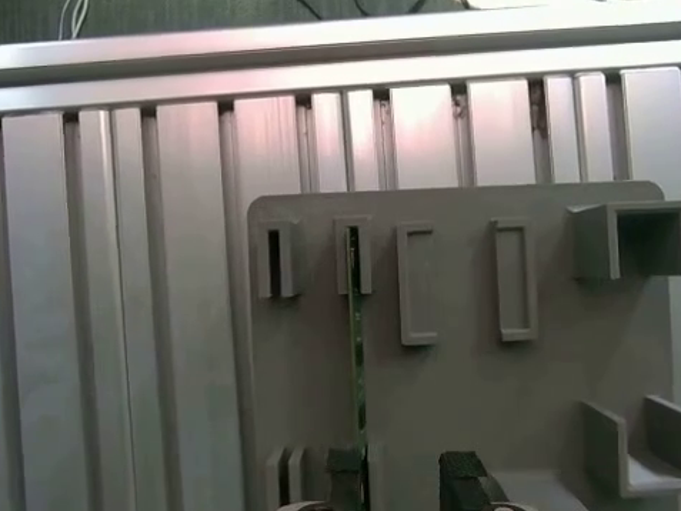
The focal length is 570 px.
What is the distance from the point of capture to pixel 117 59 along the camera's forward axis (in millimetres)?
292

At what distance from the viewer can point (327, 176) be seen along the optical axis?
288 mm

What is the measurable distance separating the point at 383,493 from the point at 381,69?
21.2 cm

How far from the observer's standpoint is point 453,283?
27.5 centimetres

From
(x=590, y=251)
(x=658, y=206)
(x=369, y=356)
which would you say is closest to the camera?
(x=658, y=206)

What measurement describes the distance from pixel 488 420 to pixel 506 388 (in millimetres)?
18

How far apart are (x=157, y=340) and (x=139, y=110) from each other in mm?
118

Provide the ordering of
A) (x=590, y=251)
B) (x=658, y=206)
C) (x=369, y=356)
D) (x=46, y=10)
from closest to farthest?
(x=658, y=206) < (x=590, y=251) < (x=369, y=356) < (x=46, y=10)

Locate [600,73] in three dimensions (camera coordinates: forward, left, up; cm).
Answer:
(28.3, -13.3, 9.3)

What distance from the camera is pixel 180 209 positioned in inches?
11.48

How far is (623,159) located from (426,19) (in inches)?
4.87

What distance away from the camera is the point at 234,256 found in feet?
0.955

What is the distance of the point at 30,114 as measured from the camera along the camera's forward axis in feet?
0.974

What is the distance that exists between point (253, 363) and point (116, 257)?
8.9cm

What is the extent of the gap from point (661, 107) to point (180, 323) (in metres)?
0.269

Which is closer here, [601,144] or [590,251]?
[590,251]

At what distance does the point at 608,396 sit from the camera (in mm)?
272

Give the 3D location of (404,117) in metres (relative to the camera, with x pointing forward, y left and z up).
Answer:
(0.287, -0.033, 0.070)

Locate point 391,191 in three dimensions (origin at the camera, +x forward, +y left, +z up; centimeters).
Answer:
(27.9, -2.6, 3.1)

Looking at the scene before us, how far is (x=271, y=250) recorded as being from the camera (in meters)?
0.263

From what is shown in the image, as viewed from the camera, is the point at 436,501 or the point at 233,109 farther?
the point at 233,109

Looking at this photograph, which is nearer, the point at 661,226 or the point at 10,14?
the point at 661,226

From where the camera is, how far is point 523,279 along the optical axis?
0.266 m
